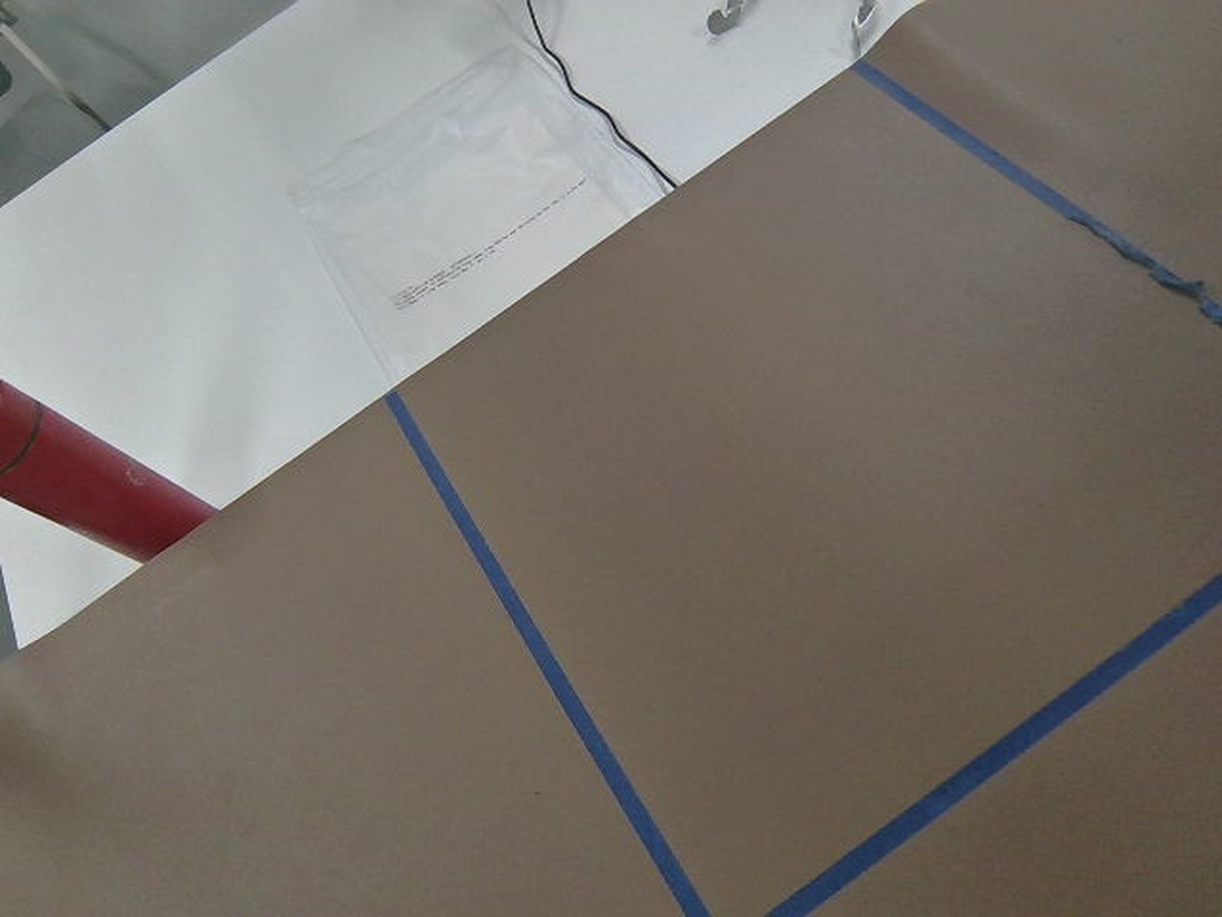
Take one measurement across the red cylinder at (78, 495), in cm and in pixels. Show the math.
True size ~ 5.8 cm
Edge pixels: (62, 523), (108, 446)
Size in pixels = sqrt((108 - 62)**2 + (523 - 446)**2) = 90 px
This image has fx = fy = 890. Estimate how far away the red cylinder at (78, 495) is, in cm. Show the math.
Depth = focal length * true size / size in pixels = 890 * 5.8 / 90 = 57.4 cm
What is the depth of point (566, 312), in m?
0.594
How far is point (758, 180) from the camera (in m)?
0.601
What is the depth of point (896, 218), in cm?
55.6
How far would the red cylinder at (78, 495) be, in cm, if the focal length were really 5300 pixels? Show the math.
Depth = focal length * true size / size in pixels = 5300 * 5.8 / 90 = 341.6 cm
